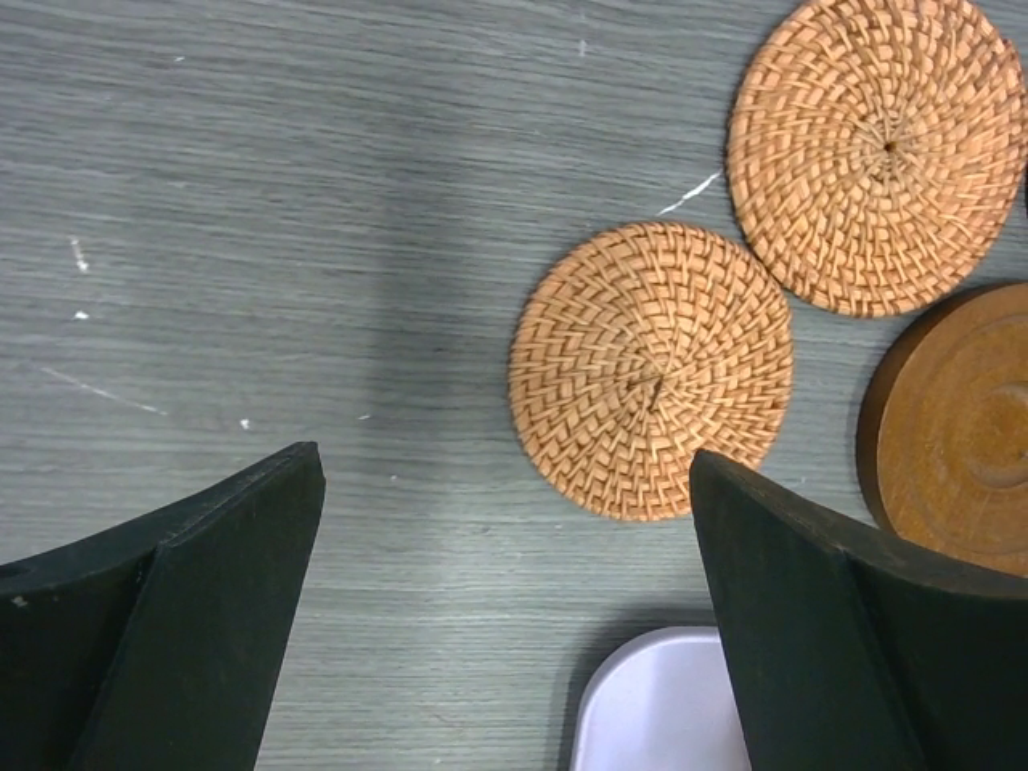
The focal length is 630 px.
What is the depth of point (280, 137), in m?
0.183
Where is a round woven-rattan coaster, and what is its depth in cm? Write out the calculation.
Position in the image: (651, 357)
Endpoints: (650, 224), (650, 519)
Size in pixels = 519 − 224 = 295 px
Actual size ≈ 9.8 cm
Distance = focal length × actual size ÷ size in pixels = 630 × 9.8 ÷ 295 = 20.9 cm
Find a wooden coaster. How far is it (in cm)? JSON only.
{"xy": [943, 416], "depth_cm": 22.0}
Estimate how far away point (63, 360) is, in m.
0.185
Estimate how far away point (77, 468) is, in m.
0.190
